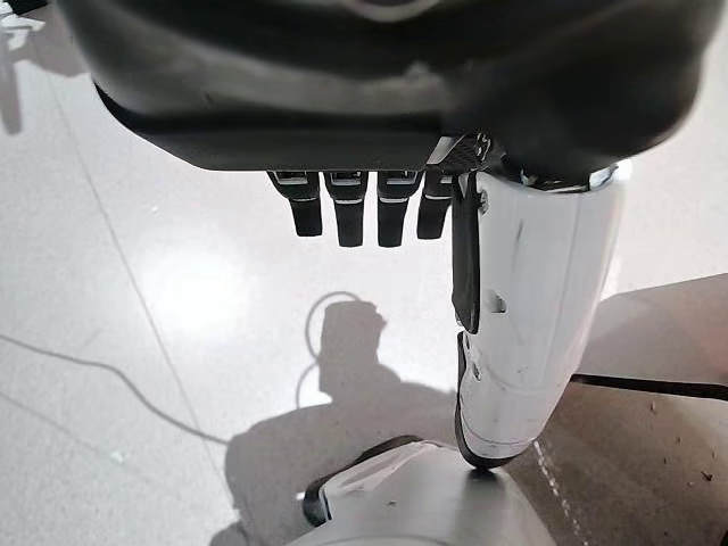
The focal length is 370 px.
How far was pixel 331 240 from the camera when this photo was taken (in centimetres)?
60.2

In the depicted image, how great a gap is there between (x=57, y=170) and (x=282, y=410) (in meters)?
0.56

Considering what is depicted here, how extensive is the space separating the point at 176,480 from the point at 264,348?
0.642 ft

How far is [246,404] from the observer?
51.5 centimetres

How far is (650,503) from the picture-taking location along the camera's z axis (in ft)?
1.58

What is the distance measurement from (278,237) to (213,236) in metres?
0.10

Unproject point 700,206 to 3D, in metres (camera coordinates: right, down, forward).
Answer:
(0.567, -0.104, 0.641)

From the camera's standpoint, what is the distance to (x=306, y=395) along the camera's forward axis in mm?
520

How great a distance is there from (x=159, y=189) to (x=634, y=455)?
821 mm

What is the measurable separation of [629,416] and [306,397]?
0.45 m

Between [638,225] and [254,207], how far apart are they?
2.114 feet

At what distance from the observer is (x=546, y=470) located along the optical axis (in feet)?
1.62

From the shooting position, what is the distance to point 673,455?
1.648 feet

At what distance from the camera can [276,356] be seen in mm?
537

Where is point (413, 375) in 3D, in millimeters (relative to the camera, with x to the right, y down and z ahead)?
(57, 157, 531)

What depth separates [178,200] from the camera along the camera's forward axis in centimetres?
61.8

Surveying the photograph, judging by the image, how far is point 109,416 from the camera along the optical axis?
1.662 ft

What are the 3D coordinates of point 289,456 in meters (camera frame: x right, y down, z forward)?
(-0.112, 0.254, 0.495)

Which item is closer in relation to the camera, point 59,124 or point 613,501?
point 613,501
